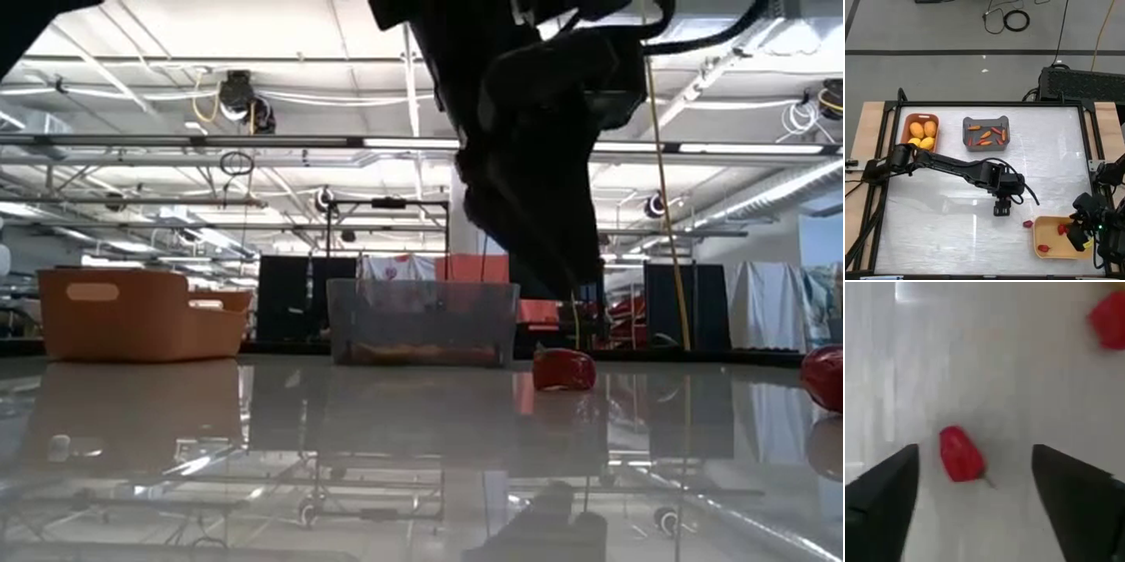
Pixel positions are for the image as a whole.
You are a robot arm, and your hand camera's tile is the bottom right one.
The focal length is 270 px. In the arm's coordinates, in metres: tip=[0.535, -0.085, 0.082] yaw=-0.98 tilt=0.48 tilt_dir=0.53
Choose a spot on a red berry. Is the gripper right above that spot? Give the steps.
Red berry: at (960, 453)
Where the gripper would land: (967, 458)
Error right in the picture ≈ -0.004 m
Error up in the picture ≈ 0.003 m
Picture right, in the arm's axes = (cos(yaw), sin(yaw)) = (cos(-0.98), sin(-0.98)) = (0.557, -0.830)
Picture up, in the arm's axes = (-sin(yaw), cos(yaw)) = (0.830, 0.557)
Move = error right × picture right + error up × picture up = -0.004 × (0.557, -0.830) + 0.003 × (0.830, 0.557) = (0.000, 0.005) m
New position = tip + move = (0.535, -0.085) + (0.000, 0.005) = (0.535, -0.080) m
Length of the move = √(0.000² + 0.005²) = 0.005 m
Lined up (within 0.02 m)? 0.005 < 0.02, so yes
